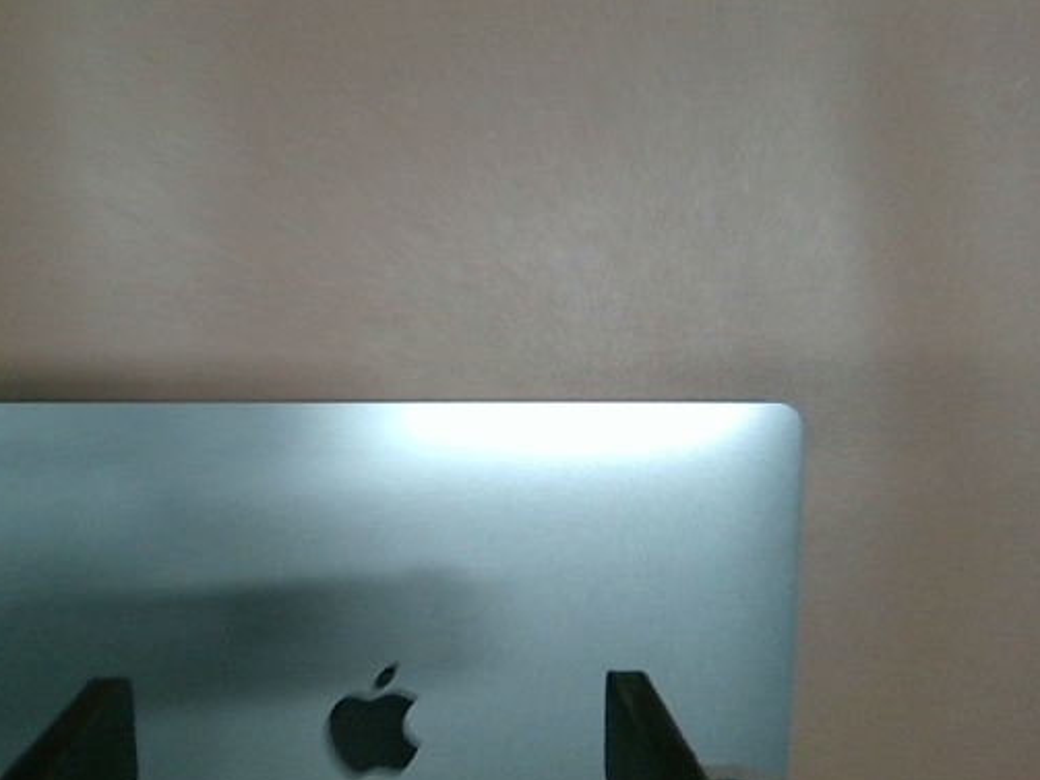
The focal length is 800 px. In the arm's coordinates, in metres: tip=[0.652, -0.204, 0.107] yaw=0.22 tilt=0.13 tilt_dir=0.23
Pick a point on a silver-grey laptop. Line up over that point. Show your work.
Silver-grey laptop: at (300, 574)
Spot straight below the gripper: (352, 548)
Gap right in the image: about -0.017 m
Gap up in the image: about -0.007 m
Image right, in the arm's axes = (cos(yaw), sin(yaw)) = (cos(0.22), sin(0.22)) = (0.976, 0.218)
Image up, in the arm's axes = (-sin(yaw), cos(yaw)) = (-0.218, 0.976)
Move = gap right * image right + gap up * image up = -0.017 * (0.976, 0.218) + (-0.007) * (-0.218, 0.976) = (-0.015, -0.011) m
Goal = tip + move = (0.652, -0.204) + (-0.015, -0.011) = (0.637, -0.215) m
Distance to move = sqrt((-0.015)^2 + (-0.011)^2) = 0.019 m
Already lined up (within 0.02 m)? 0.019 < 0.02, so yes
